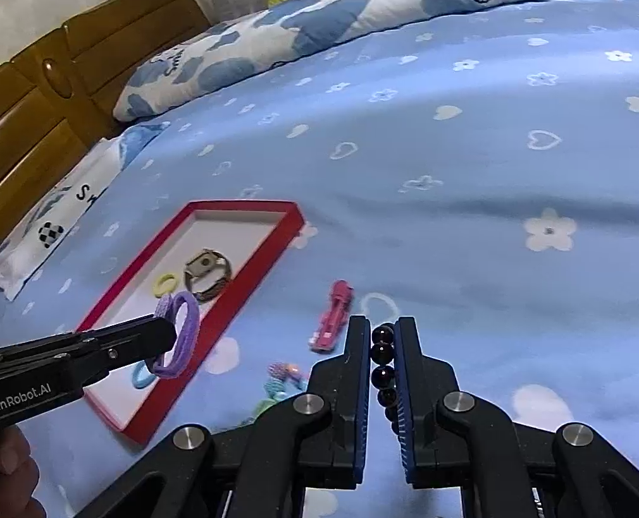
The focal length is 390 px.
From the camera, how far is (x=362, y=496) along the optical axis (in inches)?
7.50

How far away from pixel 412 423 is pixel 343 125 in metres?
0.524

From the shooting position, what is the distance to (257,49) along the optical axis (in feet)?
3.338

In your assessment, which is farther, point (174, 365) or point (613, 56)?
point (613, 56)

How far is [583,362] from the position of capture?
18.3 cm

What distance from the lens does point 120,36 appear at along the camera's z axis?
129.5 centimetres

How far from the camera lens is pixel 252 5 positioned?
1592 mm

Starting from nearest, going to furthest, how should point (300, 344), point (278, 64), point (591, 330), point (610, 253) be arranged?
point (591, 330), point (610, 253), point (300, 344), point (278, 64)

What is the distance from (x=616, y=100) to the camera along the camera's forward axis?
0.323 metres

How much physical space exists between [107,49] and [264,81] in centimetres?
88.8

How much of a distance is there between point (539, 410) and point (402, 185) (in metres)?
0.264

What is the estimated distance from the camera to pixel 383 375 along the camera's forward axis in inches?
4.67

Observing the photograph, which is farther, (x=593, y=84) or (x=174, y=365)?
(x=593, y=84)

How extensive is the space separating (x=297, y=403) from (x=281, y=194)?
417mm

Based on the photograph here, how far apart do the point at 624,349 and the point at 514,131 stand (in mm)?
278

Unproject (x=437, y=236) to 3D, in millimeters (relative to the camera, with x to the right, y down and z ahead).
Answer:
(98, -18, 315)

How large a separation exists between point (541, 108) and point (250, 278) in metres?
0.373

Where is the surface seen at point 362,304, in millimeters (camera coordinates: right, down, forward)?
(33, 36, 303)

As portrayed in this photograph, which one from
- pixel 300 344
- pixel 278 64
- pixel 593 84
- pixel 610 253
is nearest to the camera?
pixel 610 253

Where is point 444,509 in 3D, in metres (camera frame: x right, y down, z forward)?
(0.059, 0.133, 0.166)

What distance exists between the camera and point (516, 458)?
0.184ft

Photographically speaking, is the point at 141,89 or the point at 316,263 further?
the point at 141,89

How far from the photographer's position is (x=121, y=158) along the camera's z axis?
1000 millimetres
